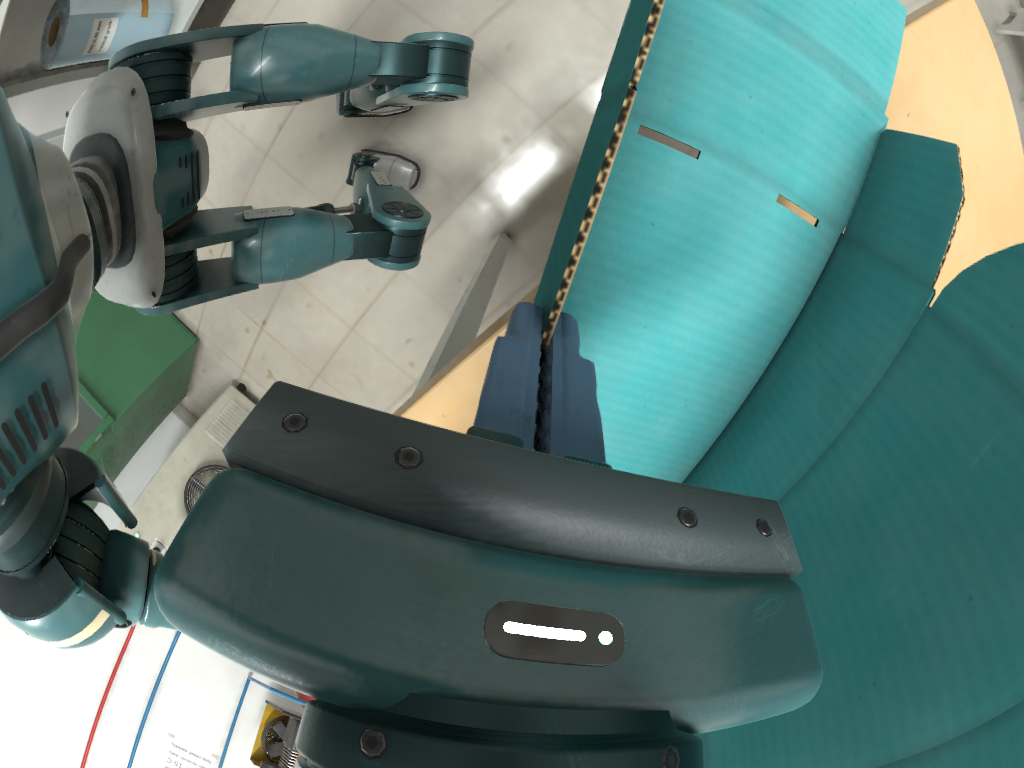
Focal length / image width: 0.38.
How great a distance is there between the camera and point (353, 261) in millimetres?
1108

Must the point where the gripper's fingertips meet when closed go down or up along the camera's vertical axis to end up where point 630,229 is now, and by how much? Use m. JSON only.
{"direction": "up", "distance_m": 0.054}

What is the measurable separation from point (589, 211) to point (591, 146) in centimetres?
4.6

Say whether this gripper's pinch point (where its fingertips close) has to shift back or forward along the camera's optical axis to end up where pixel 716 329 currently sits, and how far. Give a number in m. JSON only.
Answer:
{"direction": "forward", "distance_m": 0.049}

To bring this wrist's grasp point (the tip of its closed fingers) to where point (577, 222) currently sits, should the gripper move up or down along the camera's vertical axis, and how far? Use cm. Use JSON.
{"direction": "up", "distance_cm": 2.9}

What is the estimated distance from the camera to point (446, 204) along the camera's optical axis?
98.4 cm

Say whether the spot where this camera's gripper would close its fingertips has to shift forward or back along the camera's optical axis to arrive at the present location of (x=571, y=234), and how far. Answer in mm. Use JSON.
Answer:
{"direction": "back", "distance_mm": 31}

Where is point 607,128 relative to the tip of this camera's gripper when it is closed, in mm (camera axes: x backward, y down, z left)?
(54, -55, -17)

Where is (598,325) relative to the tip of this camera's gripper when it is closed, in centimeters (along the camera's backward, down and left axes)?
(-5.6, -1.0, -3.6)

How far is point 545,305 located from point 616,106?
0.075 m

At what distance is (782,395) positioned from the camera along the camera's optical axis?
0.190m

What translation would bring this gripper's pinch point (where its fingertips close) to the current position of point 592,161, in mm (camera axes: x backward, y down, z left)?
(38, -52, -15)

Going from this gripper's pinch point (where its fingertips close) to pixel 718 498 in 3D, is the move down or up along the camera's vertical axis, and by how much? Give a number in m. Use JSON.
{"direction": "down", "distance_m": 0.045}

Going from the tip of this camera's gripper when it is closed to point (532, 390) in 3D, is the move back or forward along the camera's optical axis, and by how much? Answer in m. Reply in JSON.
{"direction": "back", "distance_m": 0.048}

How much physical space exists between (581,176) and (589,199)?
4.2 centimetres

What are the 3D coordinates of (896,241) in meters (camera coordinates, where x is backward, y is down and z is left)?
(-0.112, -0.068, -0.184)

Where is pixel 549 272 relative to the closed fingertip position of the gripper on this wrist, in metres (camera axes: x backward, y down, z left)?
(-0.008, -0.025, -0.005)

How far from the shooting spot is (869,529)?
0.349ft

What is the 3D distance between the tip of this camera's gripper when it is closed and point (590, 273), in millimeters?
60

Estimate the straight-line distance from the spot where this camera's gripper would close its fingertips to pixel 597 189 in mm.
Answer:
64
